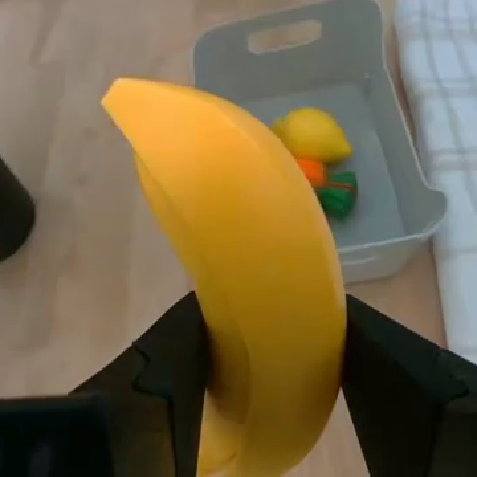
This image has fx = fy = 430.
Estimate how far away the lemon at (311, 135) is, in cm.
32.9
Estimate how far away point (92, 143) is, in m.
0.405
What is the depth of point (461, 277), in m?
0.272
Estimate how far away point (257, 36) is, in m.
0.343
